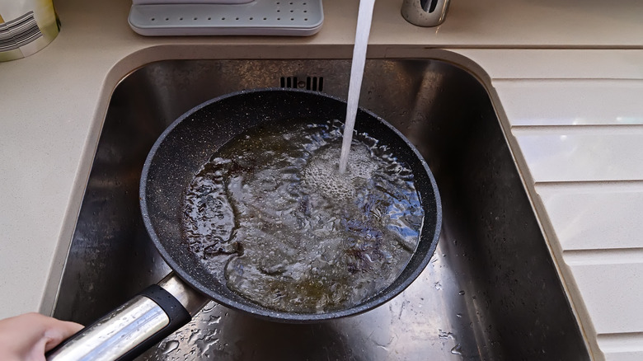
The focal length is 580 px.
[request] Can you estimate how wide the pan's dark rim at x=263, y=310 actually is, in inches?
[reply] 10.8 inches
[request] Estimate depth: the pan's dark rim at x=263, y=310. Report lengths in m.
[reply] 0.546 meters
